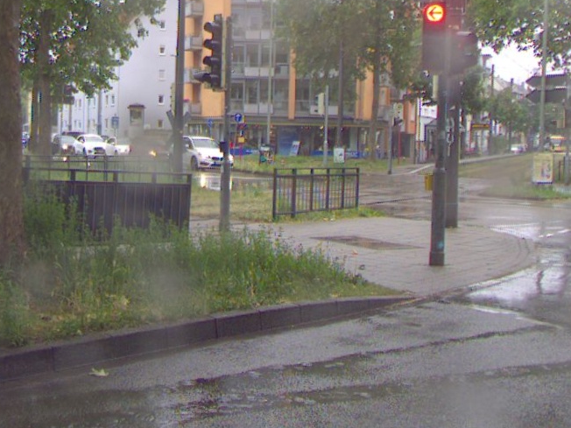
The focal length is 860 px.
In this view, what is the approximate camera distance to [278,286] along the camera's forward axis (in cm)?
832

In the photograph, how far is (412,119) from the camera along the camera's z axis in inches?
450

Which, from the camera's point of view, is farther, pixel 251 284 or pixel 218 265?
pixel 218 265

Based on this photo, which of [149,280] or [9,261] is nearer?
[9,261]

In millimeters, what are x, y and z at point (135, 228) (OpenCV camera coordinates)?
(-1483, 154, 8464)

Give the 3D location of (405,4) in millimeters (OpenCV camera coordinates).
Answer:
(1461, -2526, 11170)

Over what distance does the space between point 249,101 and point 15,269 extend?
61397mm

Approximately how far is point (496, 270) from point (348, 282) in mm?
2580

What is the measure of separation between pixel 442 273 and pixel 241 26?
58.7 metres

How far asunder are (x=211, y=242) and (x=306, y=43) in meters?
48.3

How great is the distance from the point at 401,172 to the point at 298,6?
45779 mm

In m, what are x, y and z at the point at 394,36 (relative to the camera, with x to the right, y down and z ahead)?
(1.33, -2.16, 11.20)

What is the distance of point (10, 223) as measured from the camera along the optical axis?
676cm

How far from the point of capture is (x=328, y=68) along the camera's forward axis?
6006 centimetres

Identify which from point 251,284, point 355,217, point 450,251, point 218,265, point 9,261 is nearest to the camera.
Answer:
point 9,261

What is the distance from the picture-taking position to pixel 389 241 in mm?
13037

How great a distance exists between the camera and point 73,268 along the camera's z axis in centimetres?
700

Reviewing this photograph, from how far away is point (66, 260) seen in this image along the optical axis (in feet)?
23.3

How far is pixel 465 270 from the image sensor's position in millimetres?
10602

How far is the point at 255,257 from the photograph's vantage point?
8.97 metres

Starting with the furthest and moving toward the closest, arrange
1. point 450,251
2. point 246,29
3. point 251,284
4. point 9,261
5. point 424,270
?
point 246,29
point 450,251
point 424,270
point 251,284
point 9,261

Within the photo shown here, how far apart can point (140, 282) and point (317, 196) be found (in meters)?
14.2

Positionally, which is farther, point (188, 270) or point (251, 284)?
point (188, 270)
